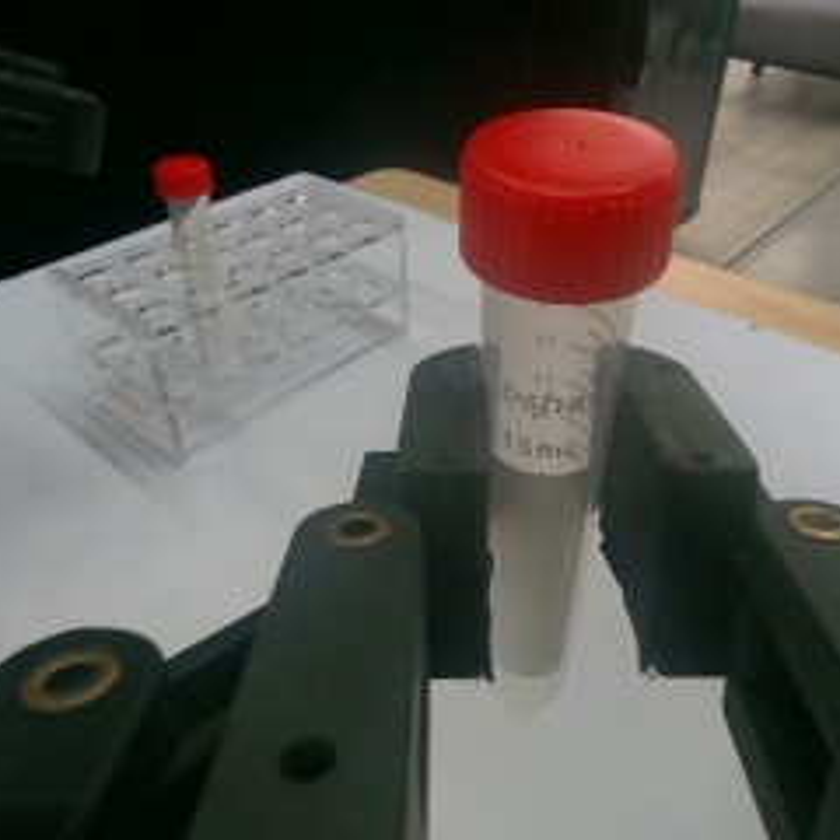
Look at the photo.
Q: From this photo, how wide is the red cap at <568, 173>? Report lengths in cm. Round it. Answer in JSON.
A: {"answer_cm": 2}
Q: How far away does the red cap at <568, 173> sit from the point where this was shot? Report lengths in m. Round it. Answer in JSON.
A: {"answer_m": 0.06}
